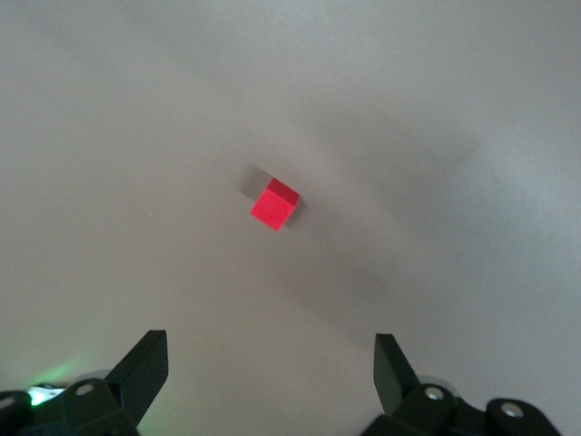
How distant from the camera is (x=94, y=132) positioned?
37.9 centimetres

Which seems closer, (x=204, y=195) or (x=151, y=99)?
(x=151, y=99)

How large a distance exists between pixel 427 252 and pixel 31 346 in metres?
0.60

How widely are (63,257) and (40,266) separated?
0.04 meters

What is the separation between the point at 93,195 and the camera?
16.29 inches

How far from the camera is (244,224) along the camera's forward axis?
1.308 feet

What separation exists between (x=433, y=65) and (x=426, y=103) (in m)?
0.03

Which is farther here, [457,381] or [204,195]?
[457,381]

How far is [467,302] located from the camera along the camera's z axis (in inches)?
15.54

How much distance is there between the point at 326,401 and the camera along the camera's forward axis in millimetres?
497

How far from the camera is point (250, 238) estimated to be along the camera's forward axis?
405mm

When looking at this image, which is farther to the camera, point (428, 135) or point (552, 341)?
point (552, 341)

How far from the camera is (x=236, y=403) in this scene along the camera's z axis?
1.738 ft

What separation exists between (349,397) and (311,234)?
25.5cm

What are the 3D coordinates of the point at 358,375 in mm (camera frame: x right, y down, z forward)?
(86, 205, 467)

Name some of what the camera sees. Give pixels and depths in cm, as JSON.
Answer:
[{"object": "cube", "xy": [275, 205], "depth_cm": 34.7}]

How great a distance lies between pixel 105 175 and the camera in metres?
0.40

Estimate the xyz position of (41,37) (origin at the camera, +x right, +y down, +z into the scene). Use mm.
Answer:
(-251, -183, 347)
